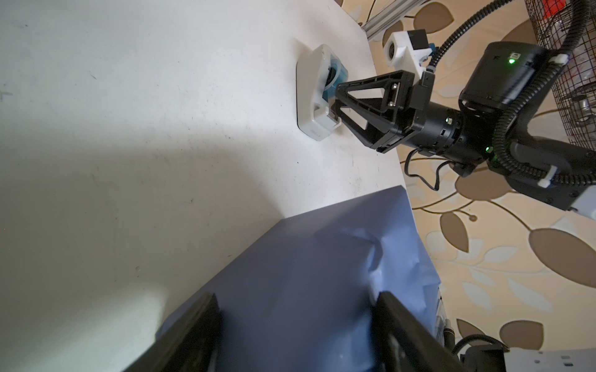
- depth from camera for the spot at pixel (533, 19)
Answer in m. Return JSON.
- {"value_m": 0.436}
- For this image, is the spot at pixel (534, 158) less than 0.1 metres away from the camera? Return JSON.
- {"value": false}
- What distance is the spot at pixel (313, 75) from the camera at, in m? Return JSON.
- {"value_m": 0.283}
- The spot at pixel (386, 101) or the spot at pixel (544, 319): which one is farther away from the camera? Return JSON.
- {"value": "spot at pixel (544, 319)"}
